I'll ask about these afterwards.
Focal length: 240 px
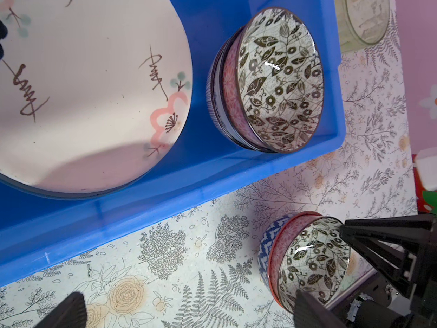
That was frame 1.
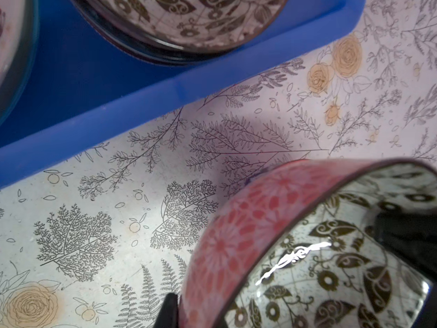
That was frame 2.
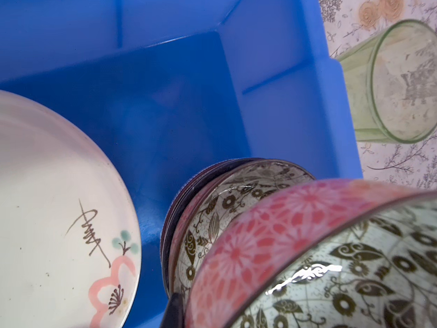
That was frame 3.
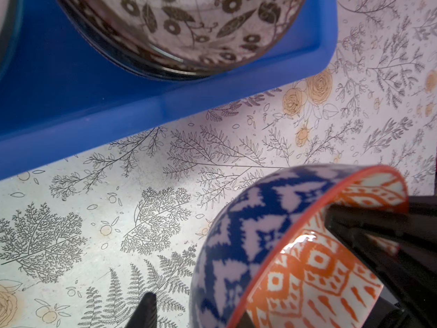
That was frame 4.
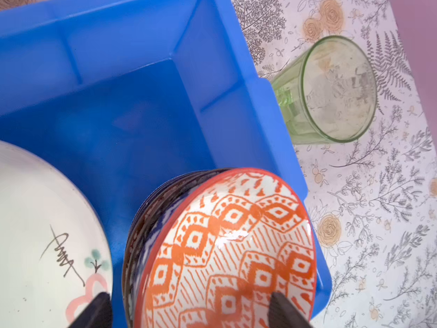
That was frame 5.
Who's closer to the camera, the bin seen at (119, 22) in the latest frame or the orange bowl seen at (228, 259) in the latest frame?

the bin

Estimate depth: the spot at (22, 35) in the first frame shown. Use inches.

6.8 in

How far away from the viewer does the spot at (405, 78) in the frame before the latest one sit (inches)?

13.9 in

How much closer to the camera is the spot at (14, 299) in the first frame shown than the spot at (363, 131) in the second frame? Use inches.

3.5 in

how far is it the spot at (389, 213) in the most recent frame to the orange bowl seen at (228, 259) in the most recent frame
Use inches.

12.3 in

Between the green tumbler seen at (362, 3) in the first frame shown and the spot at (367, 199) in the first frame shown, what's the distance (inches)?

12.4 in

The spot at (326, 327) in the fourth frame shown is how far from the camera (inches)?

6.1 in

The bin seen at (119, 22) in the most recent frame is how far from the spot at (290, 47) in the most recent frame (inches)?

8.9 in

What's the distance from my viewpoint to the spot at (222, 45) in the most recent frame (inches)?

6.6 in

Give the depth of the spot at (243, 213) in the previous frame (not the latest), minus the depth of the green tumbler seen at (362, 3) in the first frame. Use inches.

-8.2 in

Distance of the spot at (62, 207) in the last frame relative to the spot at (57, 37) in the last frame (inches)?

4.2 in

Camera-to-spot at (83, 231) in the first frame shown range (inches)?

5.8 in

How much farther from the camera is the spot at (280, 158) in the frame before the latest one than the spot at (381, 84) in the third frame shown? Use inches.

3.6 in

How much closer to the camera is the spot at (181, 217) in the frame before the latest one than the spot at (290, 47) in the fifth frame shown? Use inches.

3.4 in

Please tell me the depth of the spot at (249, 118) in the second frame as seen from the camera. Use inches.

8.9 in

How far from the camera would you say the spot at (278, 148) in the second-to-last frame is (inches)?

10.5 in

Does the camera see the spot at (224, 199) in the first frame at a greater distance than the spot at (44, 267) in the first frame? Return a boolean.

true

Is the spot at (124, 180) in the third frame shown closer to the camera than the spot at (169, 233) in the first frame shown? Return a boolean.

true

